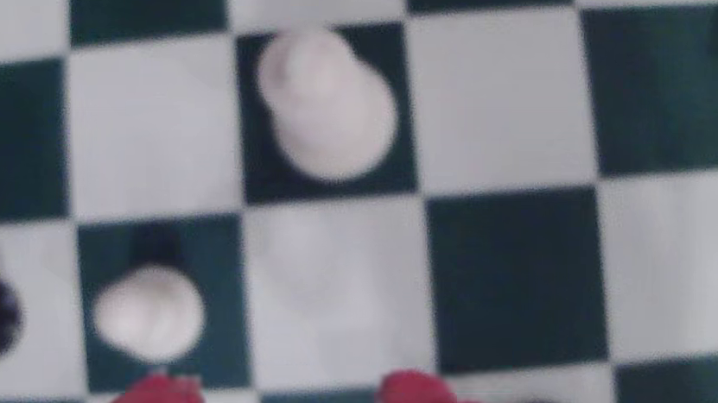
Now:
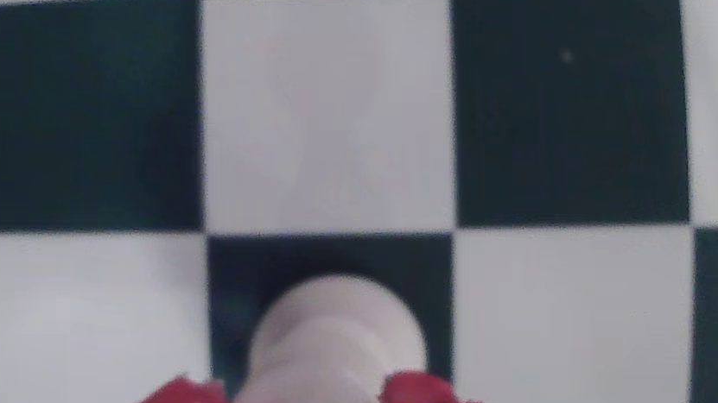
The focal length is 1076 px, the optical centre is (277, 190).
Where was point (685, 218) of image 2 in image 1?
out of view
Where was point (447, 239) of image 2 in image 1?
out of view
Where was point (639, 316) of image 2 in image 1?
out of view
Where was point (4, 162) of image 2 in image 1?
out of view
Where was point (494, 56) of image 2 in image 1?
out of view
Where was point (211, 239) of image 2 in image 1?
out of view
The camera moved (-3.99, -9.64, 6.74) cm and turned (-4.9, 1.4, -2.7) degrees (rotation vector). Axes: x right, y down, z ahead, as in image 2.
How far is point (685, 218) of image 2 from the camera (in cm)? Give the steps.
Same point in image 1: out of view, so can't triangulate
Depth by eye ~ 15.4 cm
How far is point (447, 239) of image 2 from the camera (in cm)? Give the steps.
Same point in image 1: out of view, so can't triangulate
Depth by eye ~ 15.8 cm
